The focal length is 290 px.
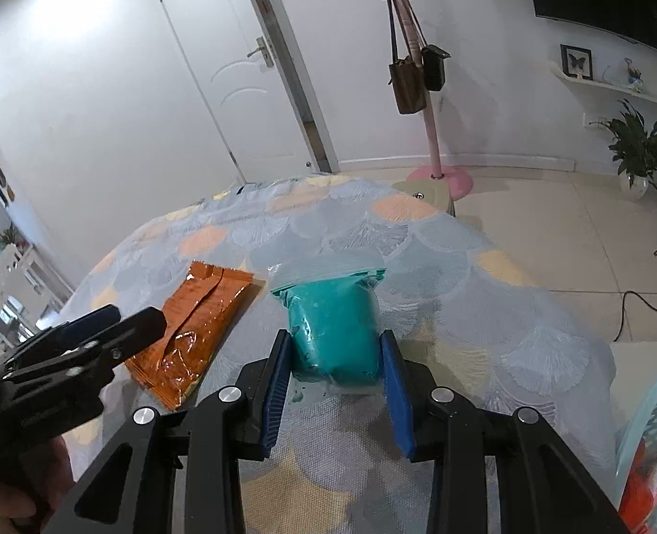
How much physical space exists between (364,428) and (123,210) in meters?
1.839

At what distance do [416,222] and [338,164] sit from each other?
1.765m

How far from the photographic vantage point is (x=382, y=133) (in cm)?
155.3

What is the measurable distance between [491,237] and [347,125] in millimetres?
1049

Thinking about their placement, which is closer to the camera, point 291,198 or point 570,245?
point 291,198

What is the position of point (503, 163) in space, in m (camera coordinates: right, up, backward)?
(0.989, 0.593, -1.377)

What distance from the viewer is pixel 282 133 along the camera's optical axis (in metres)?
1.686

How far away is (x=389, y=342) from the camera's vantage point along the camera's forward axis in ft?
0.344

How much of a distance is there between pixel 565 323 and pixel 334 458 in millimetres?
135

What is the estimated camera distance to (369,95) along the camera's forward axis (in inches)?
55.23

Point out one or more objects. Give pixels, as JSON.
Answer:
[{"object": "clear zip bag", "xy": [333, 327]}]

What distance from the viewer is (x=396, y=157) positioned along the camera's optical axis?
5.385 feet

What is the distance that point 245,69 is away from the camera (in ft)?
4.570

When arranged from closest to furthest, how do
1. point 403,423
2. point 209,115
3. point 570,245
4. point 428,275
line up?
point 403,423
point 428,275
point 570,245
point 209,115

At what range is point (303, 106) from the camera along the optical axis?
61.40 inches

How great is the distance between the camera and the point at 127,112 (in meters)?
1.271

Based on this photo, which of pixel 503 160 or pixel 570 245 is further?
pixel 503 160

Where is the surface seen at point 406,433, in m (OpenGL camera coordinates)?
(0.020, -0.042, -0.064)
